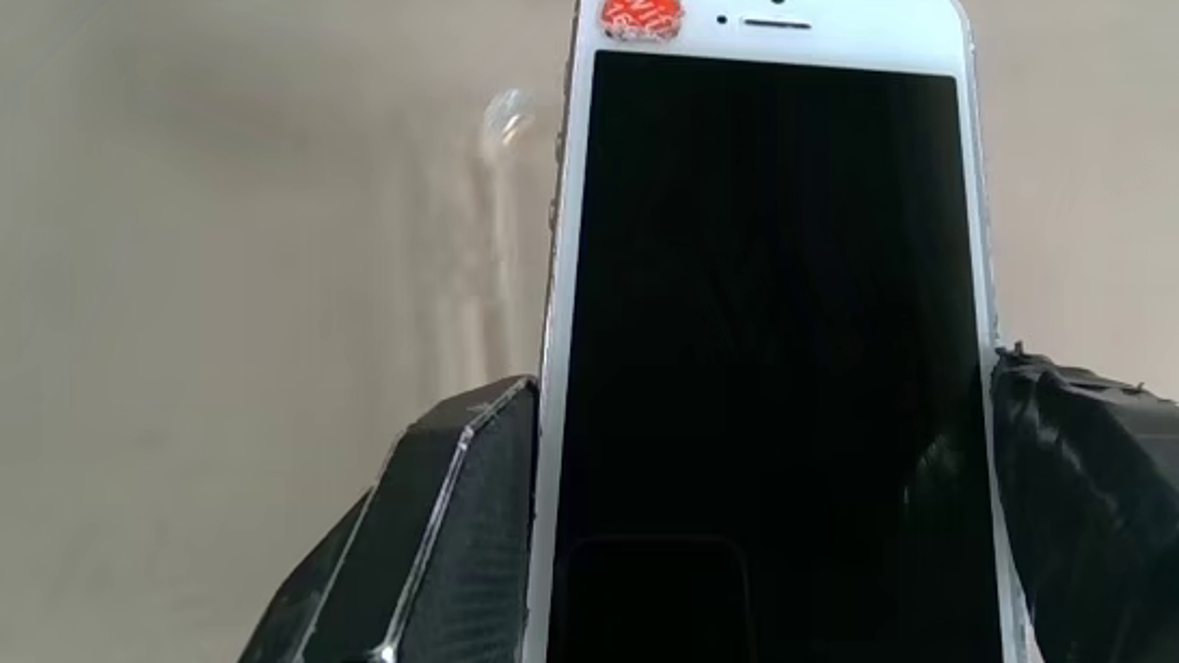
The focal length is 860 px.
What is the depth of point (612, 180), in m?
0.111
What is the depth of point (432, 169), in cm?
16.9
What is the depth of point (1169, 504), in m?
0.064
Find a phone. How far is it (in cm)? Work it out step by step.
Position in the image: (767, 398)
Edge pixels: (543, 404), (987, 404)
Size in the image = 987 - 543 = 444 px
Actual size ≈ 5.2 cm
Depth = focal length · actual size / size in the image = 860 · 5.2 / 444 = 10.1 cm
